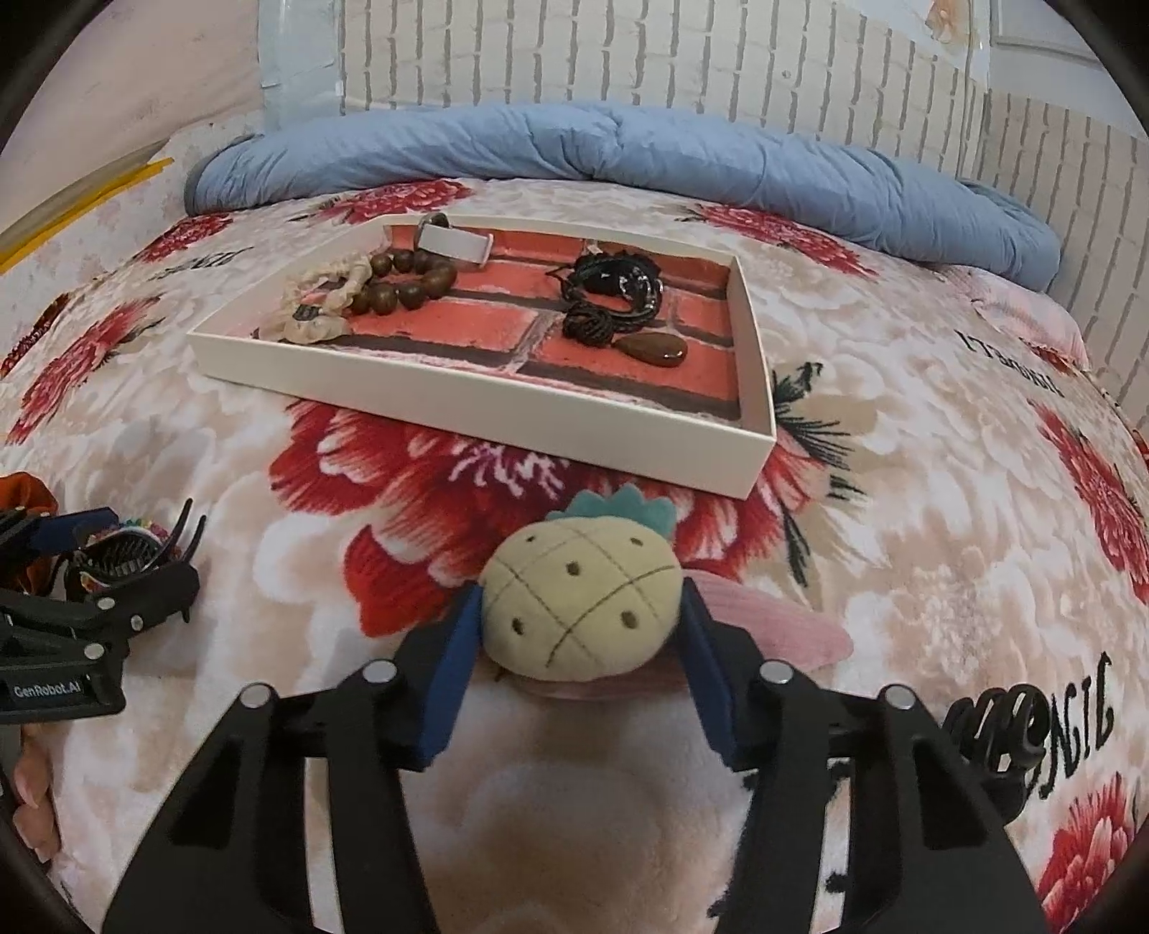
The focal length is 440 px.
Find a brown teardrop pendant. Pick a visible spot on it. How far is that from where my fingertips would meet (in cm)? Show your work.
Where the fingertips would meet: at (579, 593), depth: about 12.9 cm
Brown teardrop pendant: at (656, 348), depth: about 23.5 cm
Forward = object depth - fingertip depth = 23.5 - 12.9 = 10.6 cm
Right of the fingertips: about 4.3 cm
Down from the fingertips: about -10.4 cm
Total distance = sqrt(forward^2 + right^2 + down^2) = sqrt(10.6^2 + 4.3^2 + (-10.4)^2) = 15.5 cm
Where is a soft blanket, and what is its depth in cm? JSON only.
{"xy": [951, 491], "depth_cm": 18.6}
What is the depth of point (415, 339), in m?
0.241
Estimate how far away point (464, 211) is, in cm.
45.9
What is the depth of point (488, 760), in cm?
10.4
